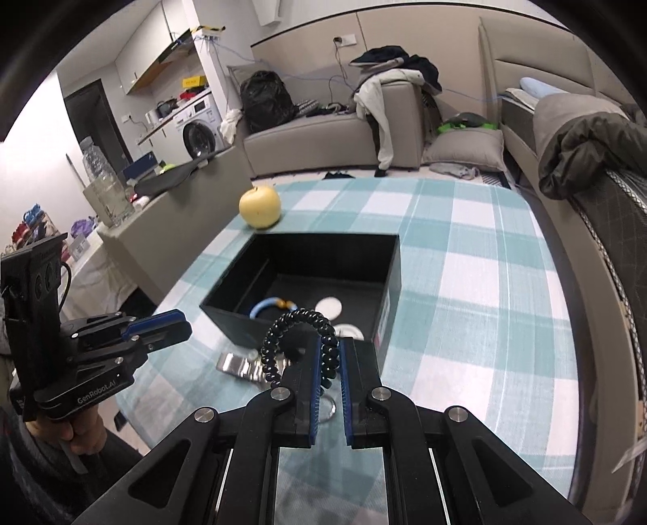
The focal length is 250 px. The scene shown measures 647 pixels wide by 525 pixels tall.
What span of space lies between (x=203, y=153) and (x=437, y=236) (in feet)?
7.69

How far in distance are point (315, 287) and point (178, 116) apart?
8.049 feet

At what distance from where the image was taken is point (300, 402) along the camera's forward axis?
7.6 cm

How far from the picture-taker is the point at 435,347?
21.5 centimetres

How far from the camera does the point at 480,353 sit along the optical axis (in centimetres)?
19.6

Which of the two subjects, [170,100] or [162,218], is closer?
[162,218]

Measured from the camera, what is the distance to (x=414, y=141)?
1.12 m

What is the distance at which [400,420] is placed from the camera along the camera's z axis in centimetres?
6.2

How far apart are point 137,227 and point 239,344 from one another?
1.068ft

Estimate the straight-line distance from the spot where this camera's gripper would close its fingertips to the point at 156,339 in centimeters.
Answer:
12.9

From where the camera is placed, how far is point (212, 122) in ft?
5.24

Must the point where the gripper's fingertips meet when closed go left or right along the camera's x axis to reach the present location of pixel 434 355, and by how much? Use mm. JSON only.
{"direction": "right", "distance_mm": 95}

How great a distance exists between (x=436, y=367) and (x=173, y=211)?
51.4 cm

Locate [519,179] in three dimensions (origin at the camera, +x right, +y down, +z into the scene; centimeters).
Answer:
(98.8, -52.6, 95.3)

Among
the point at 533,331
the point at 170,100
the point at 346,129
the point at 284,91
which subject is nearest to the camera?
the point at 533,331

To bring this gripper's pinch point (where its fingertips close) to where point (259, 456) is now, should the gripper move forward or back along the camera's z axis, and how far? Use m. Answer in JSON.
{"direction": "back", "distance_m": 0.081}

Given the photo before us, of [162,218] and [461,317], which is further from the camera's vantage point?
[162,218]

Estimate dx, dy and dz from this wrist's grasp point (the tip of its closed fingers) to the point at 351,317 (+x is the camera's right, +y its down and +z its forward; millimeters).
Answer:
(20, 3, 130)

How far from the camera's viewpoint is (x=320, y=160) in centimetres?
139.6

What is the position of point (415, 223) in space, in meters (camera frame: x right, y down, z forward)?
(0.125, -0.084, 0.351)

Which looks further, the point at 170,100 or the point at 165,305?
the point at 170,100

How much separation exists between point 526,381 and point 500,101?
1737mm

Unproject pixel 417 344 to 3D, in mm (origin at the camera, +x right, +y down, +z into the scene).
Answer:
(82, 62, 222)

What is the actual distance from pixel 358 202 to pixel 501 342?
0.33 m

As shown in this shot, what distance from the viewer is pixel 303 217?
0.43m

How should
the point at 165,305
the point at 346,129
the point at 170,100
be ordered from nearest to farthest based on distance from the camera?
1. the point at 165,305
2. the point at 346,129
3. the point at 170,100

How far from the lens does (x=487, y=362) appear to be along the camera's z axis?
0.616 ft
